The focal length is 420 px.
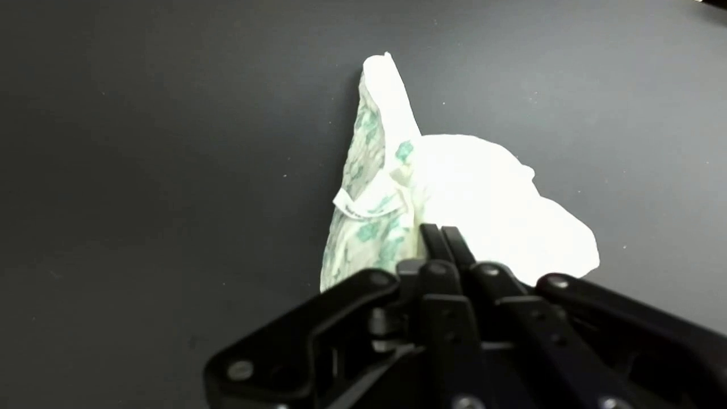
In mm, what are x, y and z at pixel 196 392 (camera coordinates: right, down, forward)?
(-32, 35, 78)

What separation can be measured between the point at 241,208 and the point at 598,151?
274 millimetres

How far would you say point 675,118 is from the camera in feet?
1.03

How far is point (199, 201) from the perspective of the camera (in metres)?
0.32

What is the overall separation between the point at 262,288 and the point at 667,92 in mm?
340

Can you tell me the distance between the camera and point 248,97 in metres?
0.31

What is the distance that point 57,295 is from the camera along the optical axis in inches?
12.65

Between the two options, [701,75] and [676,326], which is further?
[701,75]

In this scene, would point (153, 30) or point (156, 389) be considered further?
point (156, 389)

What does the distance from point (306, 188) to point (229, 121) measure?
76 millimetres

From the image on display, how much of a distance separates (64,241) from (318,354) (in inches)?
12.31

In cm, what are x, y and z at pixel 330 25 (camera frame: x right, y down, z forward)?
(-2.6, -13.3, 30.6)

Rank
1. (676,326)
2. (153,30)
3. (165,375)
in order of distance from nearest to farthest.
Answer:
(676,326)
(153,30)
(165,375)

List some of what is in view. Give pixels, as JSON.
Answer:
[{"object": "cloth", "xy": [489, 193]}]

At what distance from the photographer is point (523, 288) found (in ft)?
0.41

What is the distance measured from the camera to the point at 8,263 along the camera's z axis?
319 millimetres

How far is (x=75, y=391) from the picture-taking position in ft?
1.07

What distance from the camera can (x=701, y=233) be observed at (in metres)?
0.32
